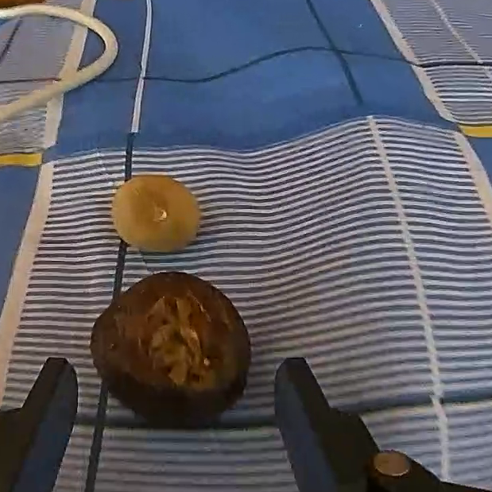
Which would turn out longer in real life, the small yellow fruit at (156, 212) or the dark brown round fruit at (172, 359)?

the dark brown round fruit

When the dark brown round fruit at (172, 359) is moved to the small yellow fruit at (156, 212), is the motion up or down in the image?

up

